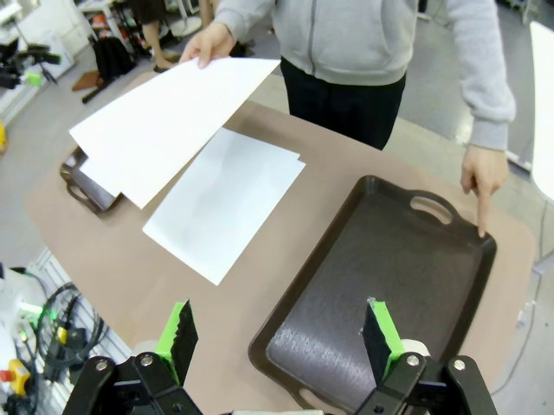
<question>Range to the spot at (36, 100), in centimetres? Digits only.</question>
<answer>287.2</answer>
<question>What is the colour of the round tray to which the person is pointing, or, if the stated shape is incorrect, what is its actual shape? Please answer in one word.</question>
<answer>Rectangular</answer>
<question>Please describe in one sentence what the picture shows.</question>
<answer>A person in a grey top stands at a table, holding white sheets in one hand and pointing at a dark tray with the other, while a gripper is visible in the foreground.</answer>
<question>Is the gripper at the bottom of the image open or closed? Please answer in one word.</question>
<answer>Open</answer>
<question>Find which of the wrists near (490, 144) and the spot at (535, 210) lies farther from the camera.</question>
<answer>spot at (535, 210)</answer>
<question>Which one is more in the foreground, the spot at (479, 136) or the spot at (192, 54)?</question>
<answer>spot at (479, 136)</answer>
